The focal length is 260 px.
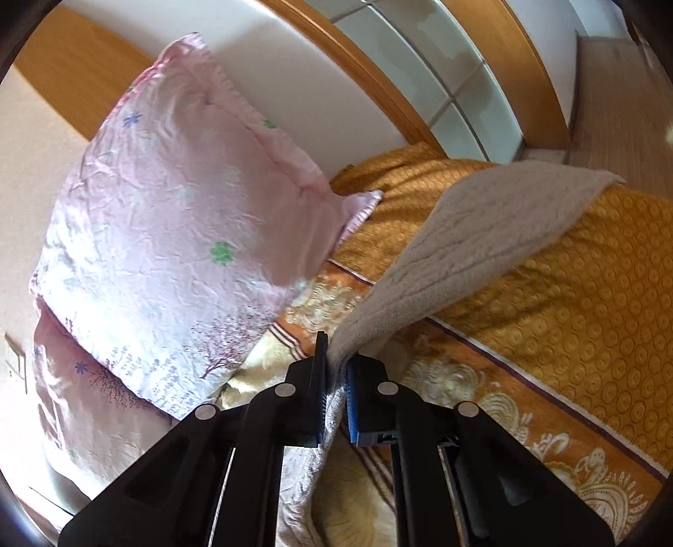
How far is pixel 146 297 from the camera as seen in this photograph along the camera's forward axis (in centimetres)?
22.4

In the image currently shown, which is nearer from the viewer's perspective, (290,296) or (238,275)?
(238,275)

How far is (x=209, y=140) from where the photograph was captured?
22.2cm

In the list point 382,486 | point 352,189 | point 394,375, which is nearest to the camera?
point 382,486

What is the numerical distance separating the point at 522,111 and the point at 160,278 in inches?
62.56

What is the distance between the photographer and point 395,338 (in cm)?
18.9

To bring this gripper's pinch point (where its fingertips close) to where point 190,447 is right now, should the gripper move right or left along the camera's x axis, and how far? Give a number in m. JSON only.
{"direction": "left", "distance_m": 0.040}

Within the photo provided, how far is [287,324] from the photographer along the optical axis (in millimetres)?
284

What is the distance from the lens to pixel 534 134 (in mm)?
951

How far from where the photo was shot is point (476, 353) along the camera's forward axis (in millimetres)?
135

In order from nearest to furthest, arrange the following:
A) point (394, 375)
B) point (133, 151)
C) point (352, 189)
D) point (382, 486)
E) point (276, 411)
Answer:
1. point (276, 411)
2. point (382, 486)
3. point (394, 375)
4. point (133, 151)
5. point (352, 189)

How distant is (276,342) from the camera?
0.29 metres

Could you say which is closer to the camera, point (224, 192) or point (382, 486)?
point (382, 486)

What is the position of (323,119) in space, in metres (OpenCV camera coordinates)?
(-0.020, -0.246, 0.362)

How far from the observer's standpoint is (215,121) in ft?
0.76

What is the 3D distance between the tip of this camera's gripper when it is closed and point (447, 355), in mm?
74

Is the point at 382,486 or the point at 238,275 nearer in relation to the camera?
the point at 382,486

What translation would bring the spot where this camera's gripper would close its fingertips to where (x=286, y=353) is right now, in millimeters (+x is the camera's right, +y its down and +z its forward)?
(-55, 52, 144)

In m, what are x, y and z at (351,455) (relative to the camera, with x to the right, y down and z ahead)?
(0.011, 0.127, 0.148)

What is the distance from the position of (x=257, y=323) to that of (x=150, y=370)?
0.564 feet

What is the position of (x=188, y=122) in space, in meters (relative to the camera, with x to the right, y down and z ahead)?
(-0.160, -0.163, 0.212)

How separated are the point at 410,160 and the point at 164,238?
1.044ft

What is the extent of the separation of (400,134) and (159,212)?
1.370 feet

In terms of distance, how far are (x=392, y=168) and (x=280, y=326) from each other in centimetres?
25.6

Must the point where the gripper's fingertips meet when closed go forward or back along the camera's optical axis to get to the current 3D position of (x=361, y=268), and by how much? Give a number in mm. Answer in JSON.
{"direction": "forward", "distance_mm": 134}

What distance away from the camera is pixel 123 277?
0.695 feet

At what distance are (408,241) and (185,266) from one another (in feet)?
0.72
